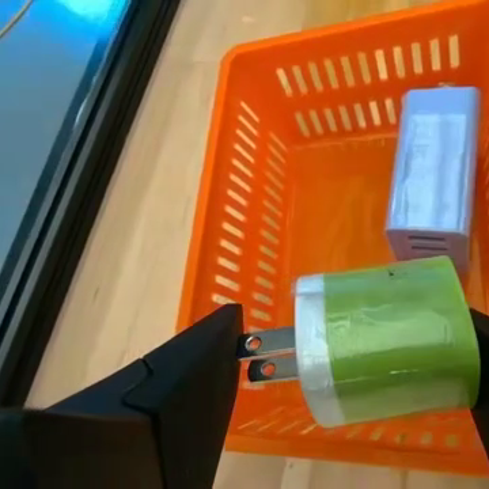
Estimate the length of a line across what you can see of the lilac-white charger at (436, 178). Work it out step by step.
Actual size ≈ 2.6 cm
Edge pixels: (393, 175), (474, 181)
Size in the image = √((474 - 393)² + (181 - 175)²) = 81 px
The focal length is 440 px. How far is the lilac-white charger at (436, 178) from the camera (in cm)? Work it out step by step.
Distance = focal length × actual size / size in the image = 440 × 2.6 / 81 = 14.1 cm
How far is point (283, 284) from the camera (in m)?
0.199
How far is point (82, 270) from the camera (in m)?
0.245
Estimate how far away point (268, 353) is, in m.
0.097
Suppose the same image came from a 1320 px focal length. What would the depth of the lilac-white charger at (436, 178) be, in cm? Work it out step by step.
Distance = focal length × actual size / size in the image = 1320 × 2.6 / 81 = 42.4 cm
